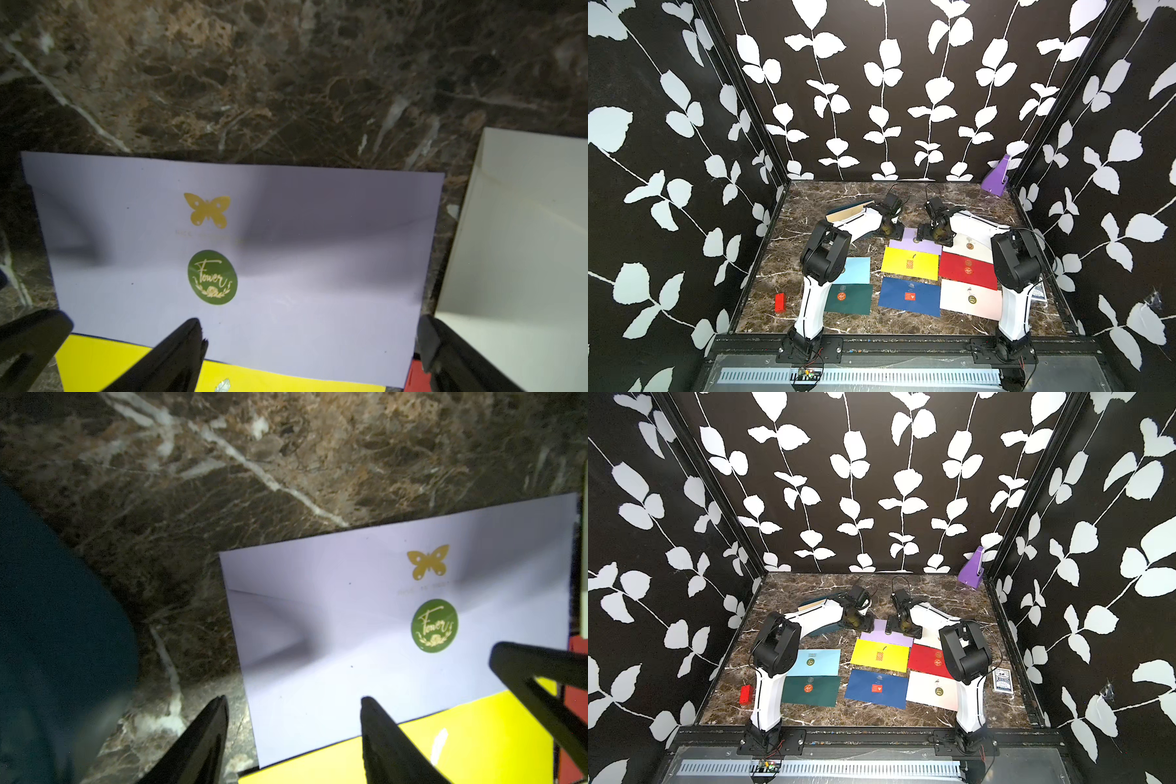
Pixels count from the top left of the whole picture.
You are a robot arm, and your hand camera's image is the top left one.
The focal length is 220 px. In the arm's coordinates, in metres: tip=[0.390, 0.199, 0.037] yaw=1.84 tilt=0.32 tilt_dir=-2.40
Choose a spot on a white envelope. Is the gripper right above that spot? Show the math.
White envelope: pixel (543, 237)
Going straight down, the gripper lands at: (318, 295)
Error right in the picture ~ 0.099 m
Error up in the picture ~ 0.036 m
Picture right, in the arm's axes = (cos(yaw), sin(yaw)) = (cos(1.84), sin(1.84)) = (-0.266, 0.964)
Picture up, in the arm's axes = (-sin(yaw), cos(yaw)) = (-0.964, -0.266)
Move = error right * picture right + error up * picture up = 0.099 * (-0.266, 0.964) + 0.036 * (-0.964, -0.266) = (-0.061, 0.086) m
Goal = tip + move = (0.390, 0.199) + (-0.061, 0.086) = (0.329, 0.285) m
Distance to move = sqrt((-0.061)**2 + 0.086**2) = 0.105 m
Lined up (within 0.02 m)? 0.105 >= 0.02, so no
